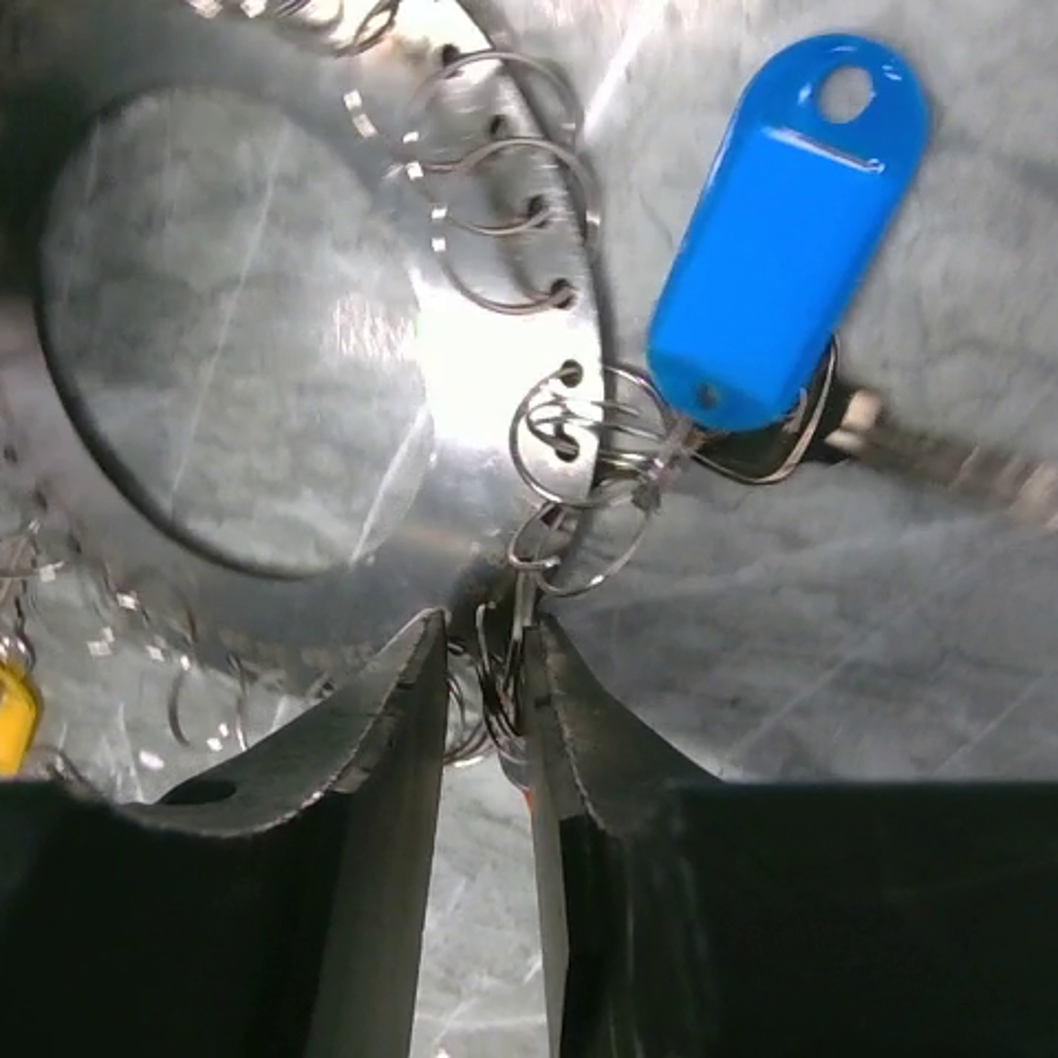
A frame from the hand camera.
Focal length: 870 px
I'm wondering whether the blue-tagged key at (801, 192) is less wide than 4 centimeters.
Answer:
Yes
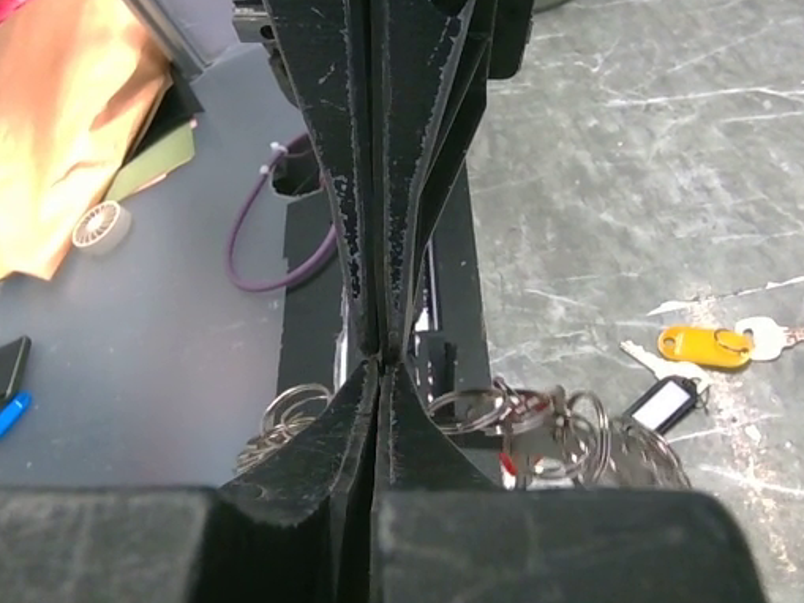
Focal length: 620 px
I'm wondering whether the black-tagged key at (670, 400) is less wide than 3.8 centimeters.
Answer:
Yes
